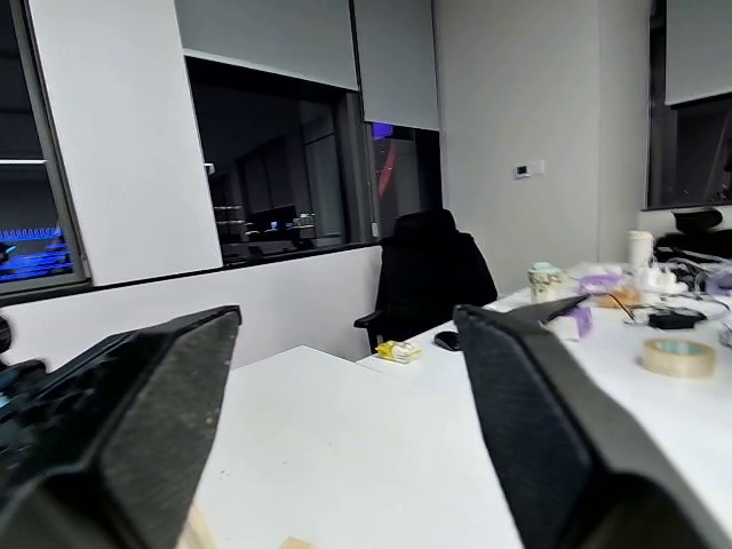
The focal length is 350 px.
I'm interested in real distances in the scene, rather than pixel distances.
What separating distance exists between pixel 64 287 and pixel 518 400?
4.912 feet

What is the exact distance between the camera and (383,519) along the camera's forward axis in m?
0.41

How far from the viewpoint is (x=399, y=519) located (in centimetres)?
40.8

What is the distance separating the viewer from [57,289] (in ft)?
3.80

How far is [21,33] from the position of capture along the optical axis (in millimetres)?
1058

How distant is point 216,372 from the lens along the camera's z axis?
0.287ft

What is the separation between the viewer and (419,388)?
28.22 inches

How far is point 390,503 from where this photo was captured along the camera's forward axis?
433 millimetres

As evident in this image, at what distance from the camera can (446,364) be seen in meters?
0.82

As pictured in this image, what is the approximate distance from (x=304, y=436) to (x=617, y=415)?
0.59 meters

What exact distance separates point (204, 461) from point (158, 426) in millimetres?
22

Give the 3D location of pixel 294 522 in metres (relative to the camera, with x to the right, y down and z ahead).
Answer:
(-0.073, 0.273, 0.419)

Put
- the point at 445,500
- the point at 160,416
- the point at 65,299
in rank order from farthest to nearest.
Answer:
1. the point at 65,299
2. the point at 445,500
3. the point at 160,416

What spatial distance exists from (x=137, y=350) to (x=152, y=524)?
3.2cm

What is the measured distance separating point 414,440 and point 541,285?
0.81 meters

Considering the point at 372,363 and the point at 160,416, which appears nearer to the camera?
the point at 160,416

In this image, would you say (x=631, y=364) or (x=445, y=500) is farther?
(x=631, y=364)

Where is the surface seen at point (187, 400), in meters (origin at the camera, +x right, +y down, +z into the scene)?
(-0.036, 0.023, 0.075)

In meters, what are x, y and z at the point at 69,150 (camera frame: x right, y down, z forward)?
(-0.919, -0.467, 1.111)

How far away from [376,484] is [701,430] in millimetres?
481

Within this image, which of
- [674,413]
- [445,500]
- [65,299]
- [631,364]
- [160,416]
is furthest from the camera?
[65,299]

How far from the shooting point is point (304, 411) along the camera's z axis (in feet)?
2.20

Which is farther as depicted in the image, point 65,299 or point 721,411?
point 65,299
